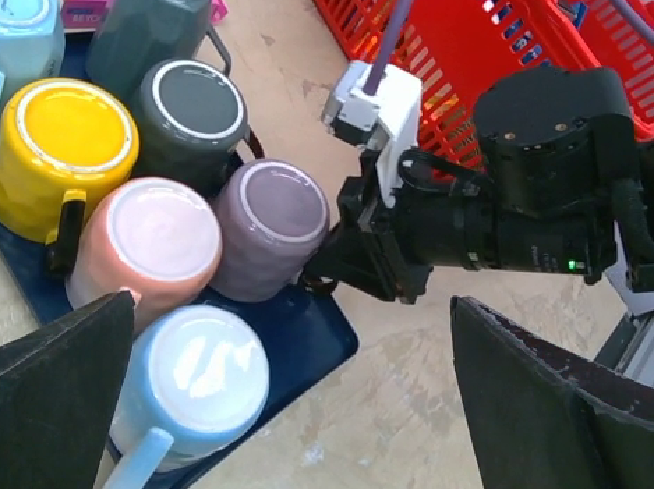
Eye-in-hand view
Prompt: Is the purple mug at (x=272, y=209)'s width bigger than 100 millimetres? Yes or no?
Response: no

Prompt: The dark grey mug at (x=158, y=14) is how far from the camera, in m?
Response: That's 0.402 metres.

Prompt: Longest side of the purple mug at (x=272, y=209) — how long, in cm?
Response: 11.5 centimetres or so.

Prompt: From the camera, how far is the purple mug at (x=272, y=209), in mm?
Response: I'd estimate 394 millimetres.

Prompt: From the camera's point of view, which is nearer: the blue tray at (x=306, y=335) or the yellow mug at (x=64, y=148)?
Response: The closer one is the yellow mug.

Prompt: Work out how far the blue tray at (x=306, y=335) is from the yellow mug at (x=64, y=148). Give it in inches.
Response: ~9.5 inches

